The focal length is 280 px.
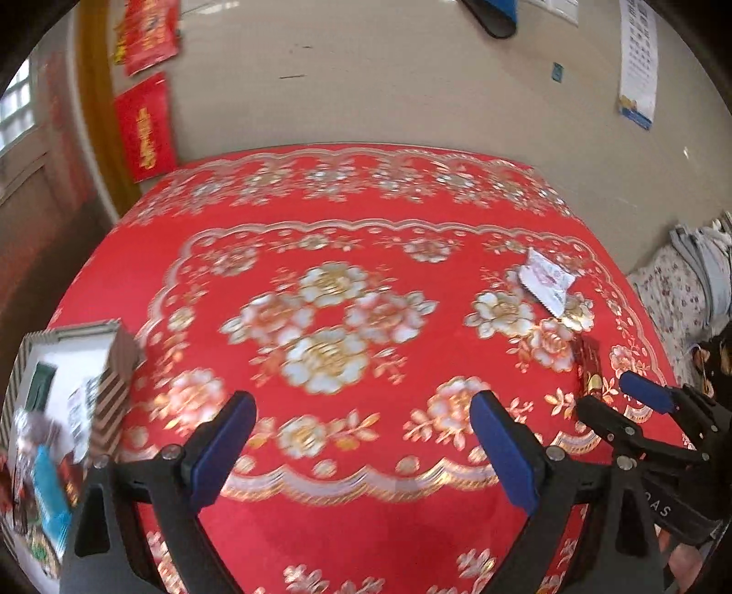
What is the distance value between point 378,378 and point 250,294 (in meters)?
0.135

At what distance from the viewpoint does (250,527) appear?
124 millimetres

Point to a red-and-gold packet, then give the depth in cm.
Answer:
(587, 366), 18.3 cm

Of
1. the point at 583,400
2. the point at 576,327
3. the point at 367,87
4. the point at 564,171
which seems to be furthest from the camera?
the point at 564,171

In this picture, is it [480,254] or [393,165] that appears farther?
[393,165]

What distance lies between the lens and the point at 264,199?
34.2cm

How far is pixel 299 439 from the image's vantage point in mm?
163

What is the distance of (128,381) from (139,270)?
0.160 meters

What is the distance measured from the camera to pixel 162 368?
0.608 ft

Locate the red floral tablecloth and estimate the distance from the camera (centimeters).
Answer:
(329,255), 27.2 centimeters

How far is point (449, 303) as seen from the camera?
23.7 centimetres

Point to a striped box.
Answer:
(116, 366)

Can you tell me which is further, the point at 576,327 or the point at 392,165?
the point at 392,165

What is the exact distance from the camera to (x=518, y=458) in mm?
67

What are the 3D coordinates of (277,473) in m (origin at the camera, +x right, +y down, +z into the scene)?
(-0.052, 0.099, 0.148)

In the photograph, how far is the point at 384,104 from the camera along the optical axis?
44.3 centimetres

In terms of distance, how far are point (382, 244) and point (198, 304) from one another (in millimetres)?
192

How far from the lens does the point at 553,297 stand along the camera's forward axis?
8.76 inches

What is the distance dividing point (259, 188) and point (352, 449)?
37.2cm

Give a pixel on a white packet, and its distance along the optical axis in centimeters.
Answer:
(546, 281), 22.9 centimeters

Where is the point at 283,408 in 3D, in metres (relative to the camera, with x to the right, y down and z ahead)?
(-0.052, 0.063, 0.176)
